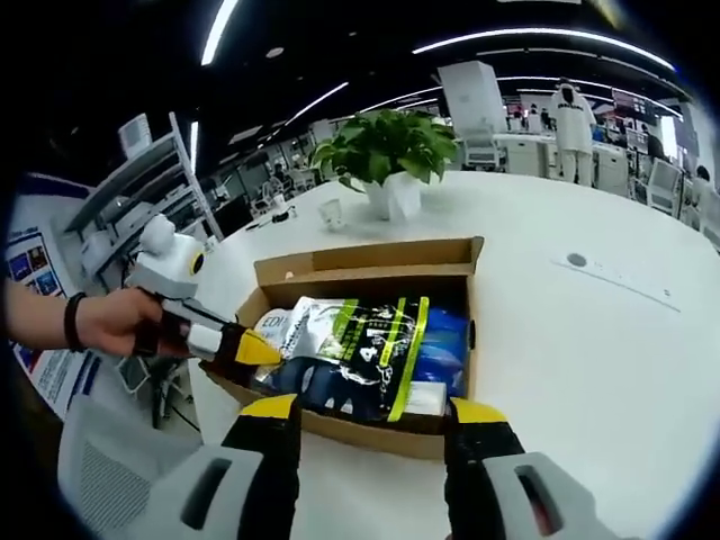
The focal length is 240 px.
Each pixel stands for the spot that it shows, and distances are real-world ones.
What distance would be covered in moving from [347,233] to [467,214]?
32.3 centimetres

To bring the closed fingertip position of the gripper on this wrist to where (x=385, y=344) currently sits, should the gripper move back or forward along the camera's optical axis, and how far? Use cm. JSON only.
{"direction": "forward", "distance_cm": 7.6}

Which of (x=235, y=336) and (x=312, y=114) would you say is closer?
(x=235, y=336)

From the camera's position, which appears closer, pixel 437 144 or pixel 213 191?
pixel 437 144

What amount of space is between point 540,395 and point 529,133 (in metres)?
5.627

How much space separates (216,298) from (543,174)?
3.515 m

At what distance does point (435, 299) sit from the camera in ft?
0.783

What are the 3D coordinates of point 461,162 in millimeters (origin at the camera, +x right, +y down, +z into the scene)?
(1307, -1867, 2928)

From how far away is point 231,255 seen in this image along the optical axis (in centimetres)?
87.6

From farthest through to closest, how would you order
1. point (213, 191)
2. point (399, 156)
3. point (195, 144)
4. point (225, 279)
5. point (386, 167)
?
point (213, 191), point (195, 144), point (225, 279), point (399, 156), point (386, 167)

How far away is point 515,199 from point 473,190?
0.545 feet

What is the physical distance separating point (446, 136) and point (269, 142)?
20.446 feet

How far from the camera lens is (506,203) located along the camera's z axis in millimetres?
543

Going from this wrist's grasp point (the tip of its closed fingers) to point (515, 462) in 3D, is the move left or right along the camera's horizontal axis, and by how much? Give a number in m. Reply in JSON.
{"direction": "right", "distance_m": 0.028}

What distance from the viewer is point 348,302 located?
0.261 m

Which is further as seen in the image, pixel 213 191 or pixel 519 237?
pixel 213 191

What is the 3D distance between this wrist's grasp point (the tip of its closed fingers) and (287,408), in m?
0.061

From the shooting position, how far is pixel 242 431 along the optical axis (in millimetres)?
69

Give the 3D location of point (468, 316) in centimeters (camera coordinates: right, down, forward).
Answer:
(8.2, 2.2, 19.0)

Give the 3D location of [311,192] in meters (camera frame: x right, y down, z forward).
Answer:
(-0.420, -0.674, 1.505)

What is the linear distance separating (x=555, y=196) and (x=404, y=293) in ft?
2.141

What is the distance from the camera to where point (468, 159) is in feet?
8.721

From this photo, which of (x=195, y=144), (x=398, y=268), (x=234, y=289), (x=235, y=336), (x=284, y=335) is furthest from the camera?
(x=195, y=144)

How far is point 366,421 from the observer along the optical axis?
0.158 meters

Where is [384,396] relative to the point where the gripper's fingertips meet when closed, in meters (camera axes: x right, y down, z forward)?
(-0.002, 0.024, 0.038)

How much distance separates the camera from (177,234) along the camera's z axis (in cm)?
17.4

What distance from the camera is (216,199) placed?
15.563 ft
